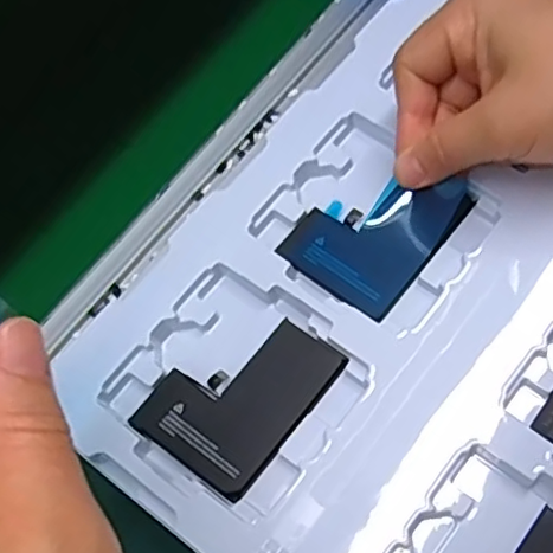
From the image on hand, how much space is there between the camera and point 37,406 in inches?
6.29

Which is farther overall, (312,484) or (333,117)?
(333,117)

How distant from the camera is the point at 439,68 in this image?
0.292m

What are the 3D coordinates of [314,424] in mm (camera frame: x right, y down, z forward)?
(16, 63, 285)

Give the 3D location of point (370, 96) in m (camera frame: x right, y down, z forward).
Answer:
(0.047, -0.086, 0.346)

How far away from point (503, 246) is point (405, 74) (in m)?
0.085

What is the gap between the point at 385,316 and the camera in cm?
30.1

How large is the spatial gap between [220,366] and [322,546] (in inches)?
3.59

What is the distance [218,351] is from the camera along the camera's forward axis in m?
0.311

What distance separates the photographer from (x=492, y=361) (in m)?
0.311

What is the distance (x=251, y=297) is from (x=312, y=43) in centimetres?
22.2

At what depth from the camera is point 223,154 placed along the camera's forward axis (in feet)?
1.460

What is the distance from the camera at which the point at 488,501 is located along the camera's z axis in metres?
0.264

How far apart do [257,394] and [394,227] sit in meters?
0.098

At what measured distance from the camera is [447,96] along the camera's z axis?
309mm

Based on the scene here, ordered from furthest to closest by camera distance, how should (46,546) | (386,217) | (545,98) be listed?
1. (386,217)
2. (545,98)
3. (46,546)

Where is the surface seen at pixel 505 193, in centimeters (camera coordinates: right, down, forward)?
(10.5, -3.8, 31.0)

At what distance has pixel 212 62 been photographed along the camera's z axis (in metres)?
0.677

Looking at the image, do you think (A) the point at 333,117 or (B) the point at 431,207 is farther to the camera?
(A) the point at 333,117

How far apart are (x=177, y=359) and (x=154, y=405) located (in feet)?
0.077

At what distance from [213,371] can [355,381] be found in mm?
63

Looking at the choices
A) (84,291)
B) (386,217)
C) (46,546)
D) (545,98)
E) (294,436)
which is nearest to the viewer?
(46,546)

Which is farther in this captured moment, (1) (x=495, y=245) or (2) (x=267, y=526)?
(1) (x=495, y=245)
